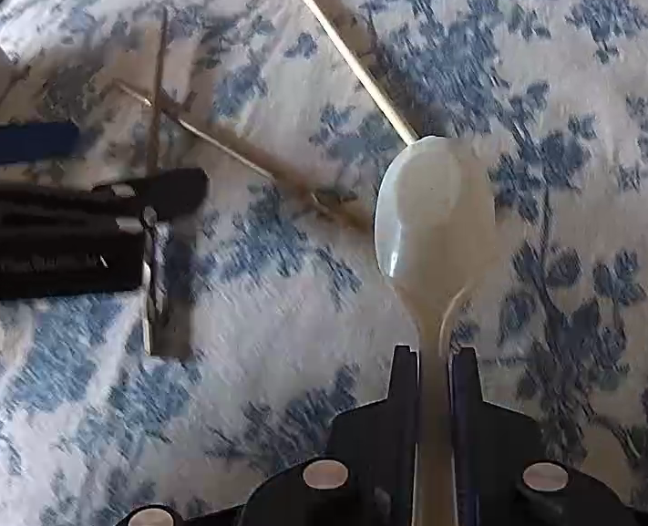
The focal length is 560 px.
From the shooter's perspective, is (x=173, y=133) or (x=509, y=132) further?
(x=173, y=133)

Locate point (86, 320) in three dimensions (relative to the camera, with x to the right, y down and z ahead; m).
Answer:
(-0.099, 0.024, 0.216)

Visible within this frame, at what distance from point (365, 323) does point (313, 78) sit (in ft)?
0.396

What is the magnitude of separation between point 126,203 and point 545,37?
181 mm

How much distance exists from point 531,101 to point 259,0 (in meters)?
0.172

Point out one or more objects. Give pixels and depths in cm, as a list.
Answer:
- white spoon [433,215]: 13.3 cm

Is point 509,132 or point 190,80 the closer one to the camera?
point 509,132

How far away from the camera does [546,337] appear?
15.6 centimetres

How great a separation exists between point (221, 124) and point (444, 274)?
154 mm

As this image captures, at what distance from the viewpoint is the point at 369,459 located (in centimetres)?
8.8

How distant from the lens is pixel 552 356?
0.502 feet

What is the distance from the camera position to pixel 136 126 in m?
0.267

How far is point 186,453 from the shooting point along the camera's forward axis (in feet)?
0.576

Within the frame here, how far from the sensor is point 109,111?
283 mm

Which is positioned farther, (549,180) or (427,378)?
(549,180)

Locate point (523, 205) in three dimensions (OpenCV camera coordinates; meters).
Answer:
(0.067, -0.019, 0.180)

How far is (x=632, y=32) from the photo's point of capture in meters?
0.202

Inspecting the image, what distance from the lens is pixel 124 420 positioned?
189mm
